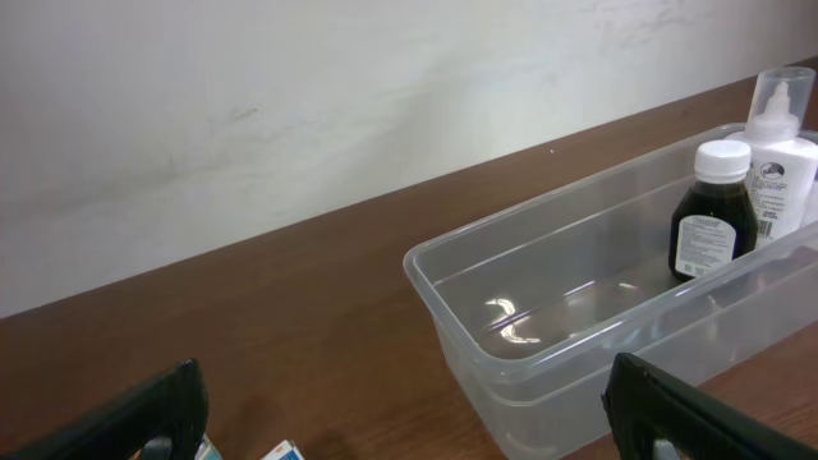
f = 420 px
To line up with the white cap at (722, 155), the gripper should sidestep right.
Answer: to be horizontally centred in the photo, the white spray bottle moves left.
